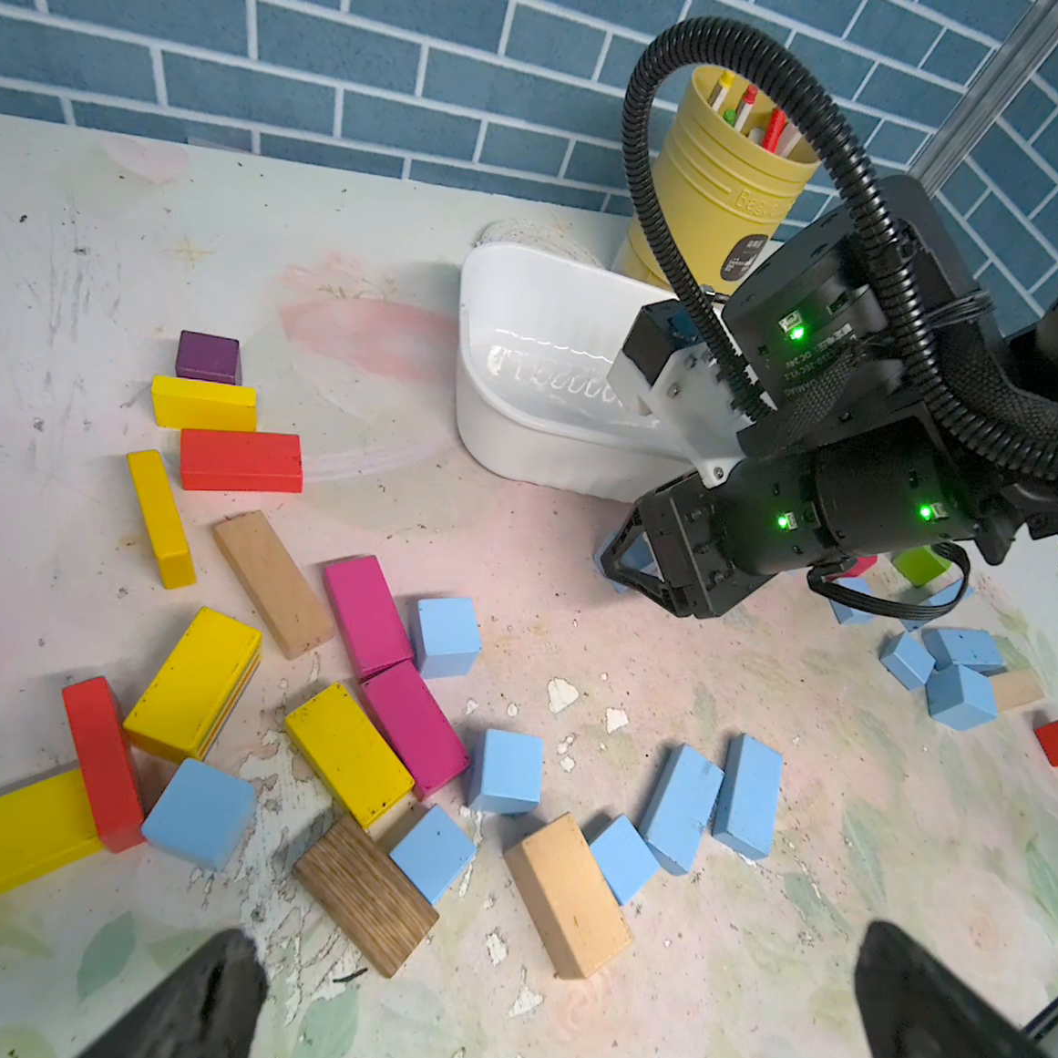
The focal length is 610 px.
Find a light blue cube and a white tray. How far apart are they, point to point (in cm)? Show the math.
Light blue cube: pixel (200, 817), depth ≈ 23.9 cm
White tray: pixel (547, 313), depth ≈ 45.6 cm
Offset across the image ≈ 30.4 cm
Depth offset = 45.6 - 23.9 = 21.7 cm
Total distance = sqrt(offset across the image^2 + depth offset^2) = sqrt(30.4^2 + 21.7^2) = 37.4 cm
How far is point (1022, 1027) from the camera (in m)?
0.358
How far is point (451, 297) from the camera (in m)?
0.476
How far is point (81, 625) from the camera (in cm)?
27.9
